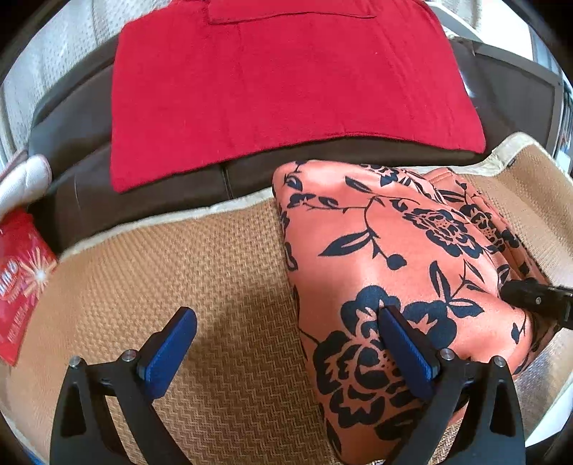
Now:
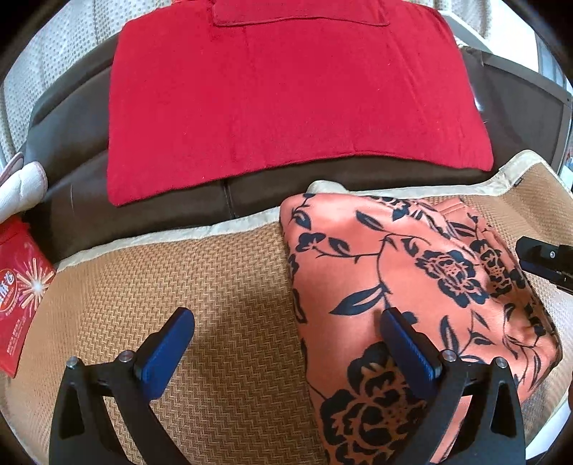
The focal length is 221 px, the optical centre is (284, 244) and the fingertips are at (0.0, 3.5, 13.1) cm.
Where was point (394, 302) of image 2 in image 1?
[382, 245]
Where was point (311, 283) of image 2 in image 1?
[301, 233]
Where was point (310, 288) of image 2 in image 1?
[300, 237]
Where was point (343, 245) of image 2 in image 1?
[332, 201]
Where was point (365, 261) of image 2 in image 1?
[353, 212]
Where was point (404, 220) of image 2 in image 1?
[392, 186]
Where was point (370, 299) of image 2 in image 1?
[359, 241]
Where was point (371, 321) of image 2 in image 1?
[361, 261]
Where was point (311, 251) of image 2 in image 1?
[301, 206]
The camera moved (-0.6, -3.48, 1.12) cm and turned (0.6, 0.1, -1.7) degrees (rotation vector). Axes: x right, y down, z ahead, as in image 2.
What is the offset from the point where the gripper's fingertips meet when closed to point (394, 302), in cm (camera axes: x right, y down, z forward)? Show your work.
Same point in image 1: (382, 245)
Lens distortion: too large to triangulate
Depth by eye ≈ 13.1 cm
Right of the camera ≈ 7.4 cm
Down from the camera ≈ 3.8 cm
From the fingertips = (right, down, depth) − fingertips = (7.4, 3.8, 13.1) − (0.0, 3.5, 13.1) = (7.4, 0.3, 0.0) cm
Would the fingertips close on that exact spot? no
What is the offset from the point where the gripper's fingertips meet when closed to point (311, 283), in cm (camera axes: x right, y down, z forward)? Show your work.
Same point in image 1: (301, 233)
Lens distortion: small
Without the rotation = (301, 233) rotated by (-0.6, -0.1, 1.7) degrees = (301, 236)
Parallax in y = 236 − 283 = -47 px
Pixels from centre = 236 − 244 = -8 px
Depth = (focal length × move down − pixels from centre × move ahead) ÷ parallax = (221 × (-3.48) − (-8) × 1.12) ÷ (-47) = (-769.08 − (-8.96)) ÷ (-47) = -760.12 ÷ (-47) = 16.2 cm
Right of the camera = (x − centre x) × depth ÷ focal length = (311 − 284) × 16.2 ÷ 221 = 2.0 cm
Down from the camera = (y − centre y) × depth ÷ focal length = (283 − 244) × 16.2 ÷ 221 = 2.9 cm
From the fingertips = (right, down, depth) − fingertips = (2.0, 2.9, 16.2) − (0.0, 3.5, 13.1) = (2.0, -0.6, 3.1) cm
Would the fingertips close on that exact spot? no
